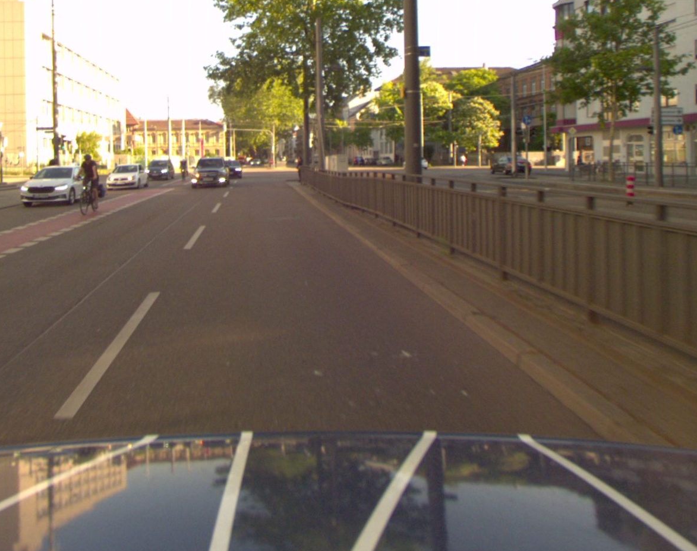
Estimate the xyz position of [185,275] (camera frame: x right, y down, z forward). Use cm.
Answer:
(-237, 2, 756)

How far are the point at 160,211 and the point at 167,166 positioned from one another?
2550 cm

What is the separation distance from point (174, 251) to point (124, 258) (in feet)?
3.11

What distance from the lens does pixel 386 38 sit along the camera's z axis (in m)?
24.8

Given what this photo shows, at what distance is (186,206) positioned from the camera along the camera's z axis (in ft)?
56.9

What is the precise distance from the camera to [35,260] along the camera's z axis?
8.56 meters

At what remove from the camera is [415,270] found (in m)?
7.97

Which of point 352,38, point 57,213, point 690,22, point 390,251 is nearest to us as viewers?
point 390,251

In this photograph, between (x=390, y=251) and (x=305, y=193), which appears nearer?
(x=390, y=251)

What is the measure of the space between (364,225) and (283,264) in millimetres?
3518

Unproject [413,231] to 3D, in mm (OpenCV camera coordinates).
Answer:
(889, -689, 8559)

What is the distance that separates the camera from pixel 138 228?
12289mm

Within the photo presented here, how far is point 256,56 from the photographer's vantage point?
23.6 m

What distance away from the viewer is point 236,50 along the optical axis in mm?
23773

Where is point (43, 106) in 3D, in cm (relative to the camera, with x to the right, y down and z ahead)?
(-4120, -2189, 6393)

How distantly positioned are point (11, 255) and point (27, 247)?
87cm

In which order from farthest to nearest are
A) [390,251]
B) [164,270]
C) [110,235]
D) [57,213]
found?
[57,213] → [110,235] → [390,251] → [164,270]

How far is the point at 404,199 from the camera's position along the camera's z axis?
884cm

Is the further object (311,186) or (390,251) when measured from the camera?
(311,186)

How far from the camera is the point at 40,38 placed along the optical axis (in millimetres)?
61385

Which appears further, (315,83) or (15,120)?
(15,120)

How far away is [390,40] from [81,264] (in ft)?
68.5

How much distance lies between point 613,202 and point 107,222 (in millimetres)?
16928
